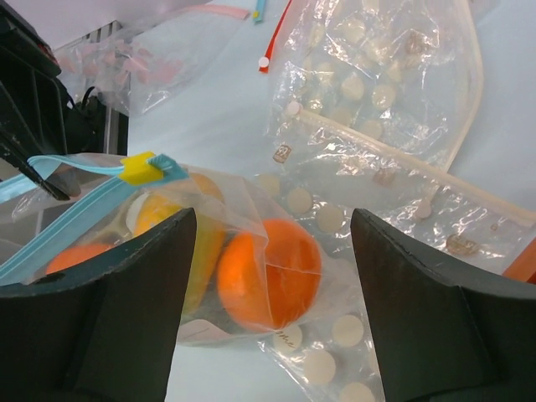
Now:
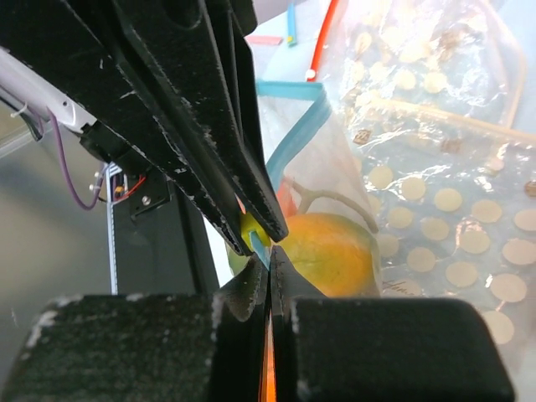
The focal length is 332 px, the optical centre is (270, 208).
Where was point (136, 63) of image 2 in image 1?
moved
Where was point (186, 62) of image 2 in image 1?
moved
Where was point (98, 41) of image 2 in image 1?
moved
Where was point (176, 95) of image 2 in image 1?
moved
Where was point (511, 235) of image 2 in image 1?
hidden
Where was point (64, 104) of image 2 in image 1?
out of view
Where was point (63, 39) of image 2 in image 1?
moved
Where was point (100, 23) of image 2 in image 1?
moved
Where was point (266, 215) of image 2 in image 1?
moved
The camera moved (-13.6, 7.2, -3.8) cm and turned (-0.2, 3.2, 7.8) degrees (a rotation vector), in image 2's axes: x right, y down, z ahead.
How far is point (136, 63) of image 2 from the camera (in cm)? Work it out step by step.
Same point in image 1: it moved, so can't triangulate
Estimated depth ≈ 8.0 cm
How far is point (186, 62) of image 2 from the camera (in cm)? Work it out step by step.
Same point in image 1: it moved, so can't triangulate
Estimated depth ≈ 8.2 cm
